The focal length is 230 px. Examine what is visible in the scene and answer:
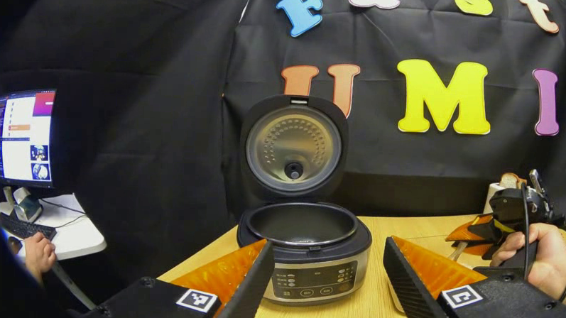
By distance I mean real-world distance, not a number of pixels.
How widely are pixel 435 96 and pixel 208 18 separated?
3.378 feet

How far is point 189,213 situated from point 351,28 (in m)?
1.08

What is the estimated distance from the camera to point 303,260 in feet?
0.84

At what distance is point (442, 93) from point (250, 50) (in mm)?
824

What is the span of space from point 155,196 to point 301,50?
88.8 centimetres

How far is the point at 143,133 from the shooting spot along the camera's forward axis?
0.74m

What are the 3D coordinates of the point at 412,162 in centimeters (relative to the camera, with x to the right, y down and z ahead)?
(41.9, 1.9, 64.4)

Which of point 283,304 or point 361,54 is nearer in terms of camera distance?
point 283,304

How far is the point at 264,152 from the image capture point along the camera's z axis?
0.45m

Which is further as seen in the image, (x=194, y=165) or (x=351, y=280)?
(x=194, y=165)

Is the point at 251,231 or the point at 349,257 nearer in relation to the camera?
the point at 349,257

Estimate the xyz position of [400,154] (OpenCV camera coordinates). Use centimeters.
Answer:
(38.3, -1.4, 66.3)

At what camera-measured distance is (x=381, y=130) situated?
2.273 ft

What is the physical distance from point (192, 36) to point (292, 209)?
2.959 ft

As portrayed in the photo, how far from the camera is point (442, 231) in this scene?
1.682 ft

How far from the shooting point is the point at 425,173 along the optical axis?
2.054ft

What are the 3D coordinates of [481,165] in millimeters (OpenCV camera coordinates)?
(633, 36, 517)

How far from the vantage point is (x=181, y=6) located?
695 millimetres

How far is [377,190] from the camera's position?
0.71m

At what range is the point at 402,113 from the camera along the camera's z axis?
650 mm

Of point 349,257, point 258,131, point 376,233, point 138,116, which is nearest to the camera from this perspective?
point 349,257

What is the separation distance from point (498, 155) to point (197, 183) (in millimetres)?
1129

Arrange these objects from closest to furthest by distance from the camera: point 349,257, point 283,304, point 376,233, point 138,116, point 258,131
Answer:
1. point 349,257
2. point 283,304
3. point 258,131
4. point 376,233
5. point 138,116
